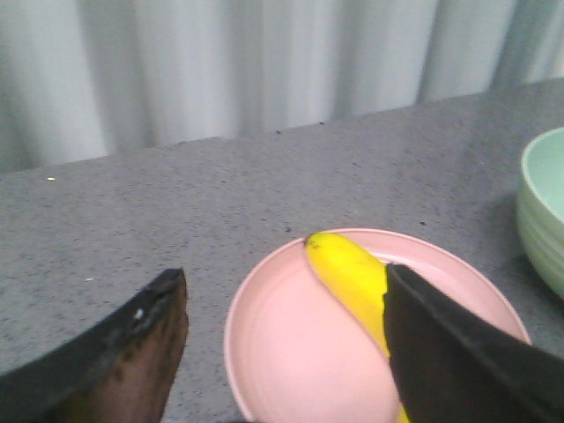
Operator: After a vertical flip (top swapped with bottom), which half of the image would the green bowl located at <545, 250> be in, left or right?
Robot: right
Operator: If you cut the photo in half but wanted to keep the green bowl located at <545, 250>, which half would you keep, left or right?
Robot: right
